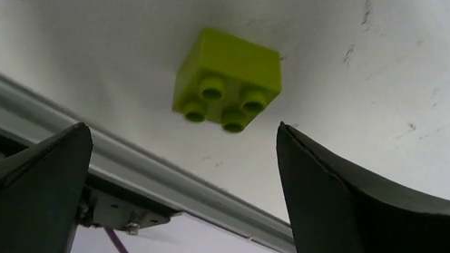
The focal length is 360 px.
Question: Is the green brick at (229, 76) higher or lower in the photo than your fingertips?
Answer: Higher.

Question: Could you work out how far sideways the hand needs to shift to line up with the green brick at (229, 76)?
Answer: Right by 1.7 cm.

